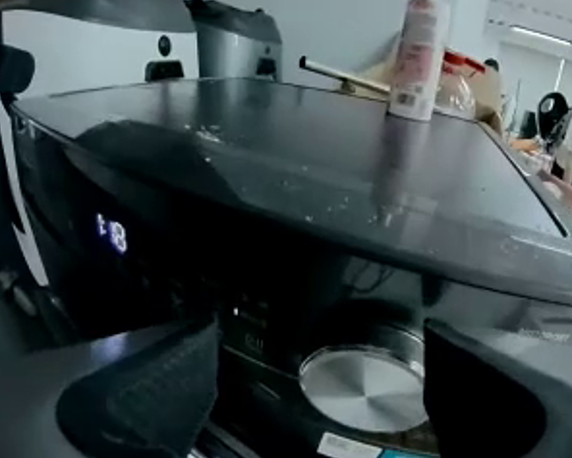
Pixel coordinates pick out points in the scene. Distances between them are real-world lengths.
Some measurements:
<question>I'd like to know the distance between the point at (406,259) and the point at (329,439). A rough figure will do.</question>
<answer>Around 147mm</answer>
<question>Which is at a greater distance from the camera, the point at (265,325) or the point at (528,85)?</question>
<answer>The point at (528,85)</answer>
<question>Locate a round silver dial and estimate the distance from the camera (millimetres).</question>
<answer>(364,387), 120mm</answer>
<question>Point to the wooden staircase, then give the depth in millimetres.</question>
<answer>Wooden staircase not found</answer>
